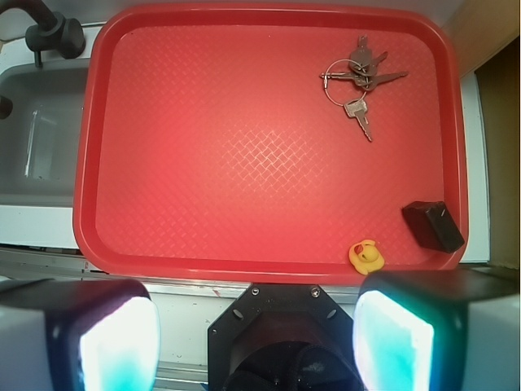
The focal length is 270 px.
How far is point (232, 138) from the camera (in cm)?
29.5
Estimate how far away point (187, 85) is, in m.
0.300
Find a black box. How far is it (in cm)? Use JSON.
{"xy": [431, 224], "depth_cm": 24.0}
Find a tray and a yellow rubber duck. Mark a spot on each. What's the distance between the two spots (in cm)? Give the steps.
Tray: at (86, 138), depth ~ 28.5 cm
Yellow rubber duck: at (365, 256), depth ~ 26.8 cm
Offset across the image ~ 32.1 cm
Depth offset = 28.5 - 26.8 = 1.7 cm
Total distance = sqrt(offset across the image**2 + depth offset**2) = sqrt(32.1**2 + 1.7**2) = 32.1 cm
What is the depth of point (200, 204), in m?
0.289
